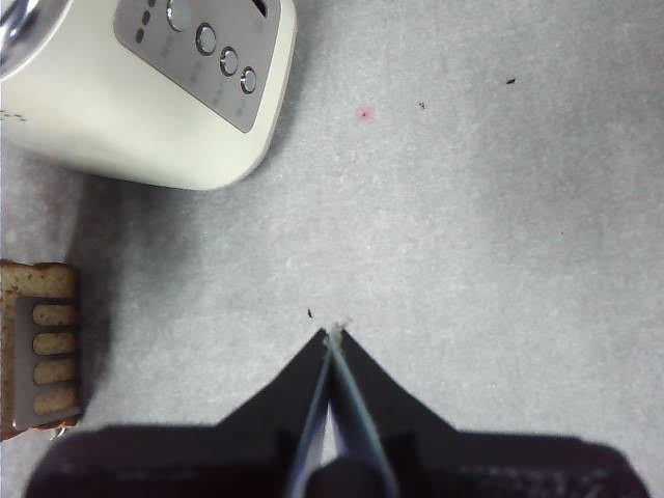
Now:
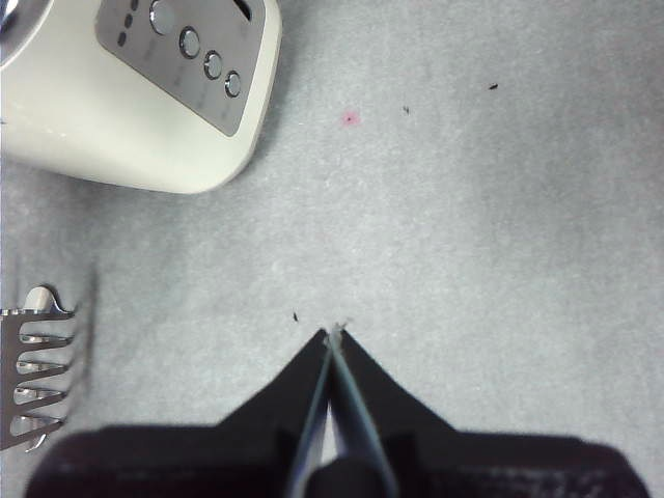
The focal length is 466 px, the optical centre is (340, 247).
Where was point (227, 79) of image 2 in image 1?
[243, 75]
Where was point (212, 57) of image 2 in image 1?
[228, 53]
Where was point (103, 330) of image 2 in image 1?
[120, 325]
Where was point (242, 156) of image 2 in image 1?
[257, 152]
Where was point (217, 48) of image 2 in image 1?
[233, 44]
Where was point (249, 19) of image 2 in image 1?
[264, 14]
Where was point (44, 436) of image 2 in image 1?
[63, 427]
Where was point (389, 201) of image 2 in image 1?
[404, 197]
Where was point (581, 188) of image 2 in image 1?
[600, 184]
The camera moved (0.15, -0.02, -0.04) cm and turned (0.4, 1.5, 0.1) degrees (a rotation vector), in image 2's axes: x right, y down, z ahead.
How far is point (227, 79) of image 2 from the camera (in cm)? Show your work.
Match in image 1: (243, 75)
Lens distortion: small
Corrected for the turn = (243, 75) rotated by (-0.4, -1.5, -0.1) degrees = (230, 78)
Parallax in x = 230 - 227 = 3 px, too small to triangulate
Depth ~ 24.8 cm
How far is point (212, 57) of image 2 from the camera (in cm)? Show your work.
Match in image 1: (228, 53)
Lens distortion: small
Corrected for the turn = (228, 53) rotated by (-0.4, -1.5, -0.1) degrees = (215, 56)
Parallax in x = 215 - 212 = 3 px, too small to triangulate
Depth ~ 23.1 cm
